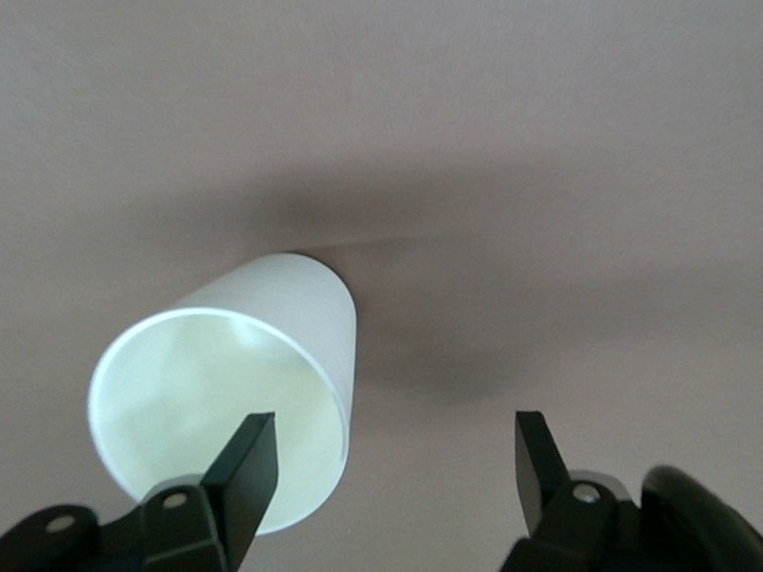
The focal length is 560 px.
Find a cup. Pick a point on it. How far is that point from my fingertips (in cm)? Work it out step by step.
Where the fingertips would meet: pixel (391, 431), depth ≈ 16.4 cm
Cup: pixel (259, 342), depth ≈ 24.2 cm
Ahead = object depth - fingertip depth = 24.2 - 16.4 = 7.8 cm
Right of the fingertips ≈ -6.2 cm
Down from the fingertips ≈ -1.0 cm
Distance = √(ahead² + right² + down²) = √(7.8² + (-6.2)² + (-1.0)²) = 10.0 cm
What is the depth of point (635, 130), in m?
0.219
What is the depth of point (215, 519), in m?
0.115
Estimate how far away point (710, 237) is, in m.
0.230
